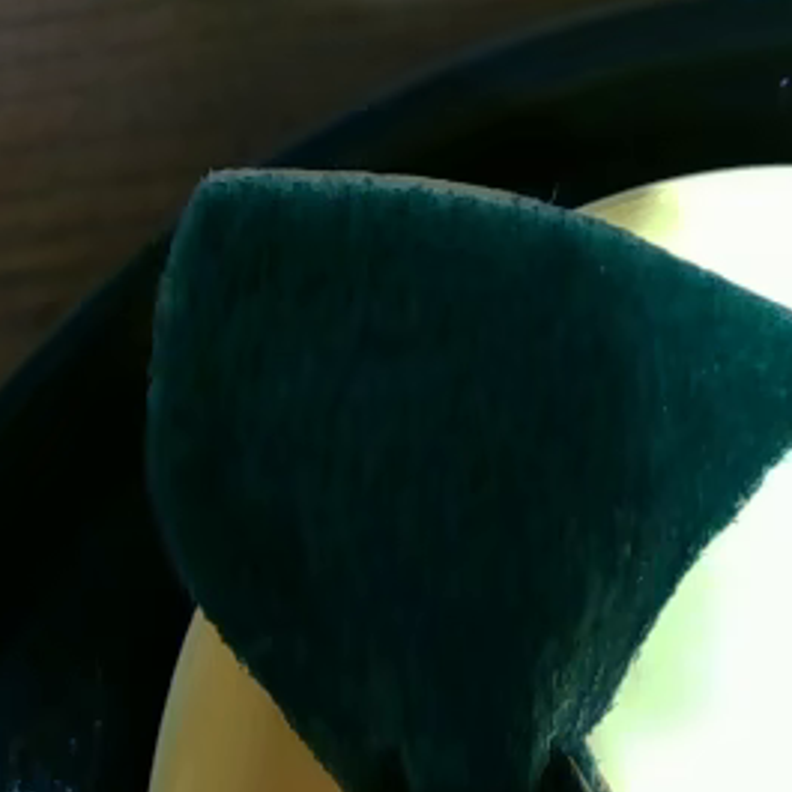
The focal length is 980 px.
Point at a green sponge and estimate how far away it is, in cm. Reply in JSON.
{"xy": [479, 401], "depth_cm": 9.0}
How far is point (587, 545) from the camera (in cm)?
9.0
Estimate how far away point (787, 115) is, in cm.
15.9
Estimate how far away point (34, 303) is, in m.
0.141
